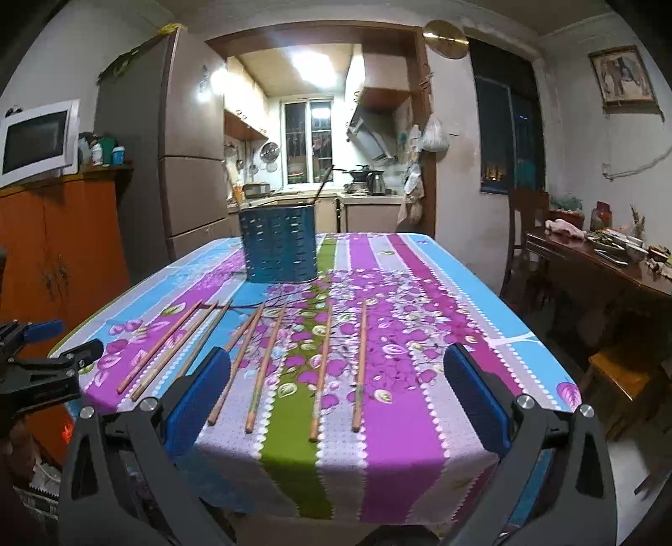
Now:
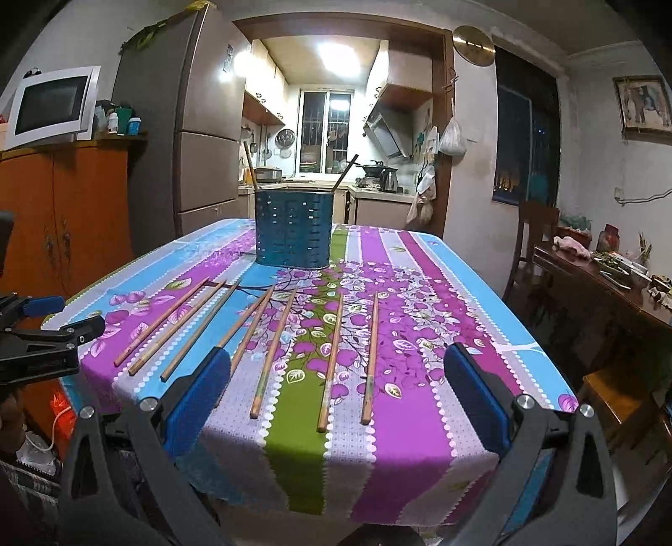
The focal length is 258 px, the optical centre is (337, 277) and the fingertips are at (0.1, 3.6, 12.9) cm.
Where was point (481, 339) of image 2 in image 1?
[473, 335]
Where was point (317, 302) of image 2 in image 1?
[306, 314]
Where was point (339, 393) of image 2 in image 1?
[330, 403]
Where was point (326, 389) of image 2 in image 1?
[317, 400]
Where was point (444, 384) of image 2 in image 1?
[437, 386]
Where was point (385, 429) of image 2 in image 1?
[376, 435]
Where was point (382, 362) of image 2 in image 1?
[372, 368]
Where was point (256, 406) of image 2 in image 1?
[250, 421]
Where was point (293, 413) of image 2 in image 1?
[286, 426]
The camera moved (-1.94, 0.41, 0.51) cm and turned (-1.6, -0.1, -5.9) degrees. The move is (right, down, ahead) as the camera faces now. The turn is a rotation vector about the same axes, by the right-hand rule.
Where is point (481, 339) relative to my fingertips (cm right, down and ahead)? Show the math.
Same point in image 1: (473, 335)
Lens distortion: too large to triangulate
Depth by eye ≈ 29.2 cm
Right of the camera ≈ 18.7 cm
Down from the camera ≈ 8.0 cm
From the fingertips = (right, down, depth) - fingertips = (18.7, 8.0, 29.2) - (0.1, 3.6, 12.9) = (18.6, 4.4, 16.3) cm
Between the fingers? no
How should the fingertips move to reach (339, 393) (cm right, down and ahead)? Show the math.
Same point in image 1: (330, 403)
Lens distortion: too large to triangulate
Depth by eye ≈ 21.2 cm
Right of the camera ≈ 0.2 cm
Down from the camera ≈ 10.3 cm
From the fingertips = (right, down, depth) - fingertips = (0.2, 10.3, 21.2) - (0.1, 3.6, 12.9) = (0.1, 6.7, 8.3) cm
Between the fingers? no
